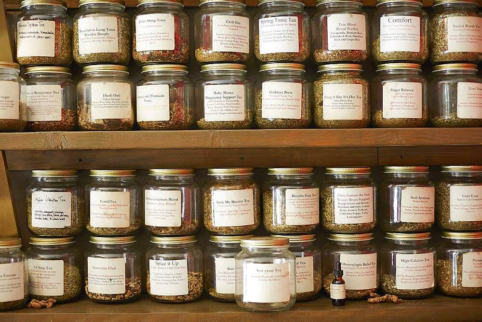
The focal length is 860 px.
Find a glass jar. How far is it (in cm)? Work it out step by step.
Pixel: (265, 275)
Edges: (264, 237), (266, 310)
Size in the image = sqrt((266 - 264)^2 + (310 - 237)^2) = 73 px
Physical size: about 17.8 cm
Distance = focal length * physical size / size in the image = 860 * 17.8 / 73 = 209.7 cm
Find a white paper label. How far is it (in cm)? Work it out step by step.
Pixel: (266, 283)
Edges: (244, 283), (289, 282)
Size in the image = sqrt((289 - 244)^2 + (283 - 282)^2) = 45 px
Physical size: about 10.8 cm
Distance = focal length * physical size / size in the image = 860 * 10.8 / 45 = 206.4 cm
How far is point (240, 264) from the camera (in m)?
2.10
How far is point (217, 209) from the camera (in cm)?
217.0
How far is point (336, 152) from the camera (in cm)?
238.4
